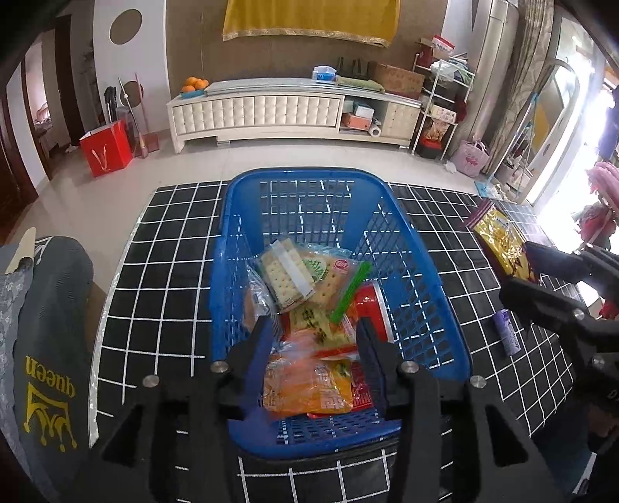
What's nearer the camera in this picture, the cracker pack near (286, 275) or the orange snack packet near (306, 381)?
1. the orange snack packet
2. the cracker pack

1

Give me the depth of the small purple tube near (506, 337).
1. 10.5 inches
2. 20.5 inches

1

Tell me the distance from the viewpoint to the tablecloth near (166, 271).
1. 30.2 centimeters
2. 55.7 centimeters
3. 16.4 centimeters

1

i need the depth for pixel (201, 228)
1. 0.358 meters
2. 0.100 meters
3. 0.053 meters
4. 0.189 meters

1

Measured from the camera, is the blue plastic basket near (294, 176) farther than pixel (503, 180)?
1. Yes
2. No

2

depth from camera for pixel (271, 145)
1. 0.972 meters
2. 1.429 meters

2

